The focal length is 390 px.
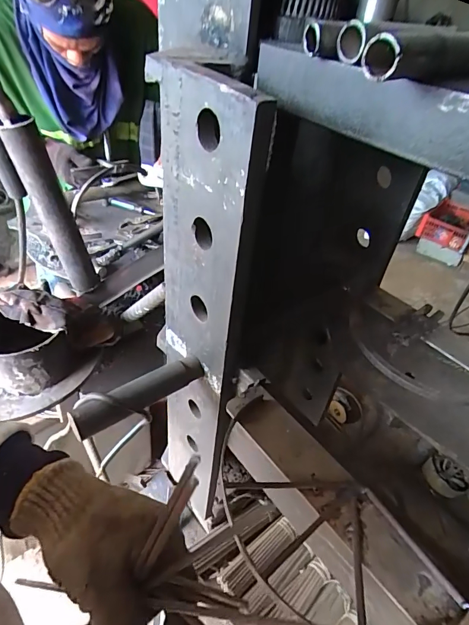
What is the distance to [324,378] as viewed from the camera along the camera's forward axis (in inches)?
30.20

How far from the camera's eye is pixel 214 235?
1.179 ft

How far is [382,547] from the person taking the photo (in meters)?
0.311

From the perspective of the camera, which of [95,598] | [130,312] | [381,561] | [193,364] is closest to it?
[95,598]

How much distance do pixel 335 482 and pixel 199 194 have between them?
11.13 inches

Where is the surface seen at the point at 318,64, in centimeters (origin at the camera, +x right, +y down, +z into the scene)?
(6.8, -20.0, 31.7)

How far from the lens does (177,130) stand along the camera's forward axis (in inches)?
13.50

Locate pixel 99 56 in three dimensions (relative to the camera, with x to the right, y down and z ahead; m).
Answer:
(-0.259, -0.492, 0.751)

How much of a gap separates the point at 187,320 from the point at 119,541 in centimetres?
25.6

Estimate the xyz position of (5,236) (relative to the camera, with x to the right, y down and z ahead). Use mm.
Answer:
(-1144, -377, 1954)

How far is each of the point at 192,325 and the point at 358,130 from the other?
0.878ft

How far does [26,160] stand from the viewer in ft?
1.789

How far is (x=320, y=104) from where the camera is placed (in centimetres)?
32.8

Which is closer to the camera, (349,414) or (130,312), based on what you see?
(130,312)

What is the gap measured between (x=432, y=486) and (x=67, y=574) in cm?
138.3

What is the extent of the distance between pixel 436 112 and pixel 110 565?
364 mm

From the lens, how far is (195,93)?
0.310m

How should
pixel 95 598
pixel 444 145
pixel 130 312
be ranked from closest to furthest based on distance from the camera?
pixel 95 598, pixel 444 145, pixel 130 312

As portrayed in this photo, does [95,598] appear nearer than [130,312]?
Yes

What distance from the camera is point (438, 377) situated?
54.7 cm

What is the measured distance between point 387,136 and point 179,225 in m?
0.207

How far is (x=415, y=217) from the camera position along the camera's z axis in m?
2.550

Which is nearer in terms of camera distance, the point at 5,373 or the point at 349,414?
the point at 5,373
